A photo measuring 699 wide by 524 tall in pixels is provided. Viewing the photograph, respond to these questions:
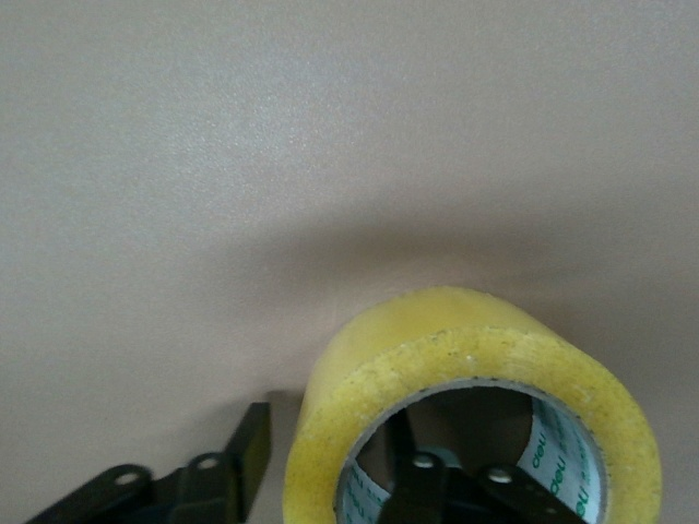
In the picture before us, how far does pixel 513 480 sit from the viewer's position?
0.341ft

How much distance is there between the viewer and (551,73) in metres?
0.142

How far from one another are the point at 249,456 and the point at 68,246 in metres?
0.100

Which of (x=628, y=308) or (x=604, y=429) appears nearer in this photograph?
(x=604, y=429)

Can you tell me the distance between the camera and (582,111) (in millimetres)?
144

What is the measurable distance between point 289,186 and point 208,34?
0.186 ft

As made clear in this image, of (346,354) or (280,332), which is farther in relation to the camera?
(280,332)

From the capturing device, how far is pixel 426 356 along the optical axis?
0.109m

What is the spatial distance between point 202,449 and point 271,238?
8.8cm

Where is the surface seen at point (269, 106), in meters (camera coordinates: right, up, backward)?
(-0.029, 0.055, -0.144)

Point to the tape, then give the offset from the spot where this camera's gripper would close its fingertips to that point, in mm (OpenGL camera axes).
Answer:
(470, 360), offset (40, 38, 56)

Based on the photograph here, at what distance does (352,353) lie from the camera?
0.408ft

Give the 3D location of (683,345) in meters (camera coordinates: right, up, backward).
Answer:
(0.125, -0.030, -0.158)

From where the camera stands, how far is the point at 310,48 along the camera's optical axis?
141 millimetres

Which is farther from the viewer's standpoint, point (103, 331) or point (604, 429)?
point (103, 331)

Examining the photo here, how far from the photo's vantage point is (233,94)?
0.144m

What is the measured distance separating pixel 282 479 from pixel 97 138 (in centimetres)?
14.4

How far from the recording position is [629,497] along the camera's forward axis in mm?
117
